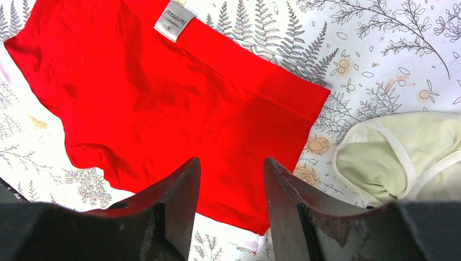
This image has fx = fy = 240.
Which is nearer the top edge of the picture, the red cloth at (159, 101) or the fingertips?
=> the red cloth at (159, 101)
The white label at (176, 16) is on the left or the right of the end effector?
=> left
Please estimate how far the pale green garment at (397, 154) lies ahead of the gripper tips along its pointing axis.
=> 3.7 centimeters
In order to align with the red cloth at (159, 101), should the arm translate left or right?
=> left
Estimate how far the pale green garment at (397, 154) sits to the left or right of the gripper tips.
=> right 14.8 centimeters
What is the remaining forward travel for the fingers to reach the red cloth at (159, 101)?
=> 10.6 centimeters
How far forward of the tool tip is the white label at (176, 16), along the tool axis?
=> 17.6 centimeters
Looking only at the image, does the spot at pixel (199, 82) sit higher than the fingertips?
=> yes
